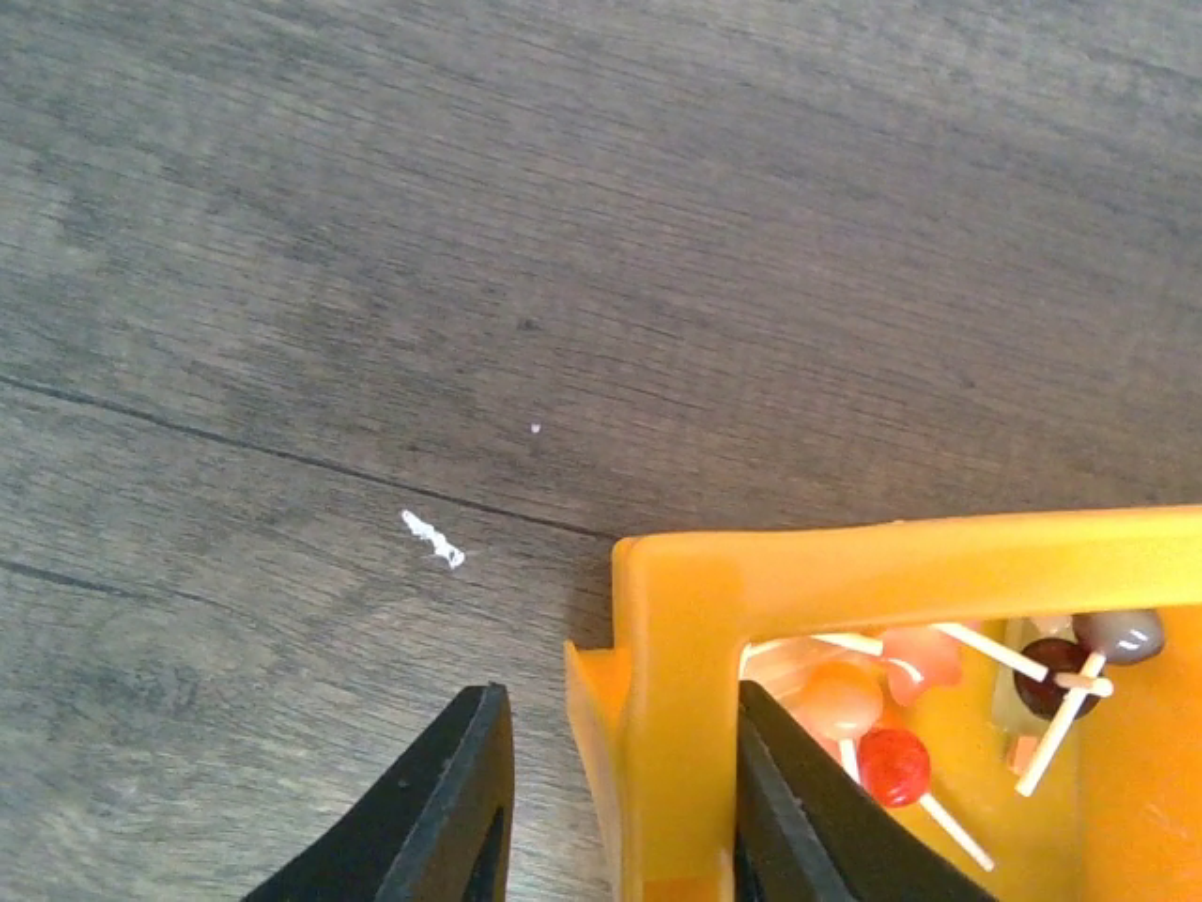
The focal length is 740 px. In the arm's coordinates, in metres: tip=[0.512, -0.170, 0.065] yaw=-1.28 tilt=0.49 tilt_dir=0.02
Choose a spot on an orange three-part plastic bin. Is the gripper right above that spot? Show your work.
Orange three-part plastic bin: at (1109, 831)
Spot straight below the gripper: (613, 725)
Gap right in the picture ≈ 0.103 m
Gap up in the picture ≈ -0.038 m
Picture right, in the arm's axes = (cos(yaw), sin(yaw)) = (cos(-1.28), sin(-1.28)) = (0.287, -0.958)
Picture up, in the arm's axes = (-sin(yaw), cos(yaw)) = (0.958, 0.287)
Move = gap right × picture right + gap up × picture up = 0.103 × (0.287, -0.958) + (-0.038) × (0.958, 0.287) = (-0.007, -0.110) m
Goal = tip + move = (0.512, -0.170) + (-0.007, -0.110) = (0.505, -0.280) m
Distance to move = √((-0.007)² + (-0.110)²) = 0.110 m
Lined up (within 0.02 m)? 0.110 ≥ 0.02, so no
